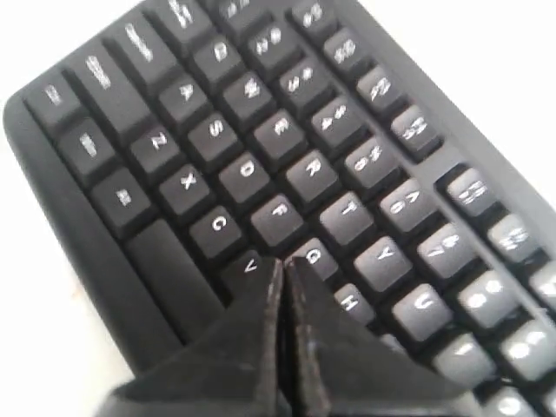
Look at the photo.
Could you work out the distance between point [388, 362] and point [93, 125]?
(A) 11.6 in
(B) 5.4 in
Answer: B
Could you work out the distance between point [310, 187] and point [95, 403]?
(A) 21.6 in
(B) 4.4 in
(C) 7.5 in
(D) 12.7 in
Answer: B
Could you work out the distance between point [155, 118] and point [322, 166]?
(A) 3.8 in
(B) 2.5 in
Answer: B
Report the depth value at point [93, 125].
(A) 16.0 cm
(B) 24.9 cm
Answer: A
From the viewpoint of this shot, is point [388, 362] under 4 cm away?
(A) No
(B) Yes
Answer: A
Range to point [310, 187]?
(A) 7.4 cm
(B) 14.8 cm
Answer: B
